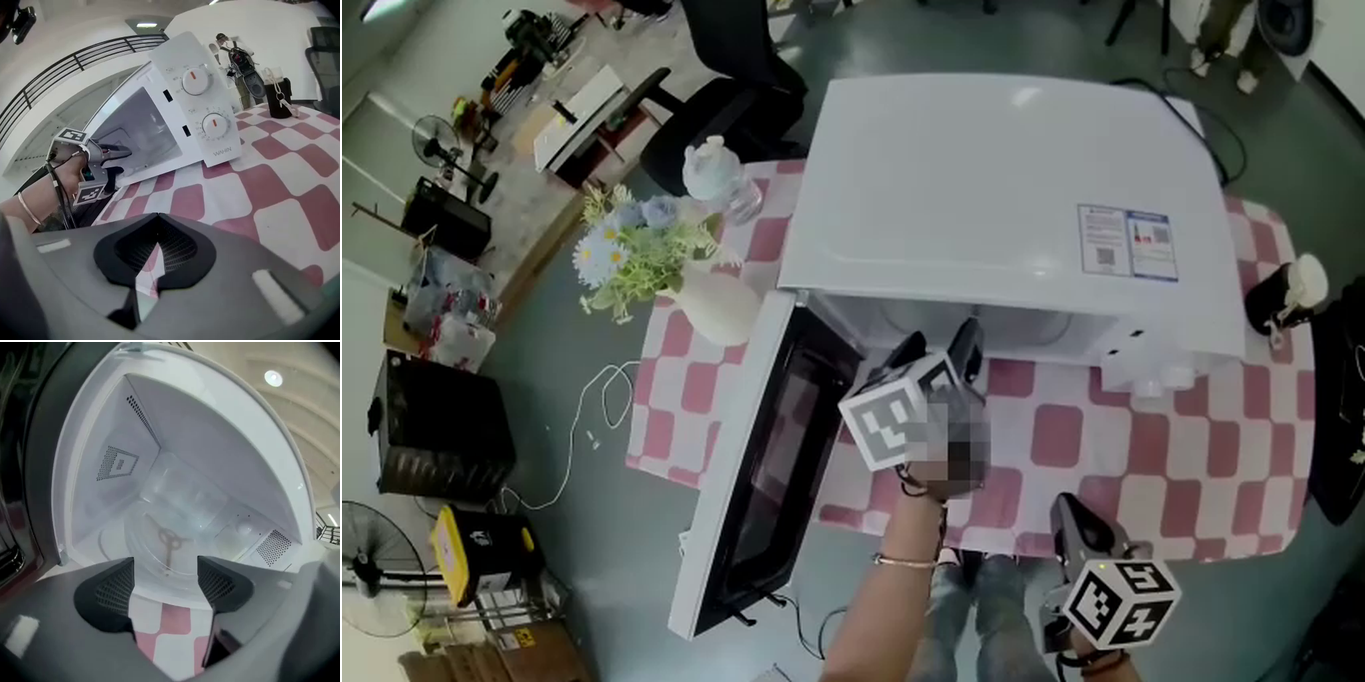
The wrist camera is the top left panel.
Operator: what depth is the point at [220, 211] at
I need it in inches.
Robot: 5.8 in
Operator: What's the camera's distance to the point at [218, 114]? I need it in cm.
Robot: 14.2 cm
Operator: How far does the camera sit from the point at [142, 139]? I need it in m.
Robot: 0.492 m
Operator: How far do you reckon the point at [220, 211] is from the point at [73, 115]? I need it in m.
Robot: 3.612 m
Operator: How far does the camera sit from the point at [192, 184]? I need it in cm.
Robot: 22.0 cm
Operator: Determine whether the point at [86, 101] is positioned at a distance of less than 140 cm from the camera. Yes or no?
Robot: no
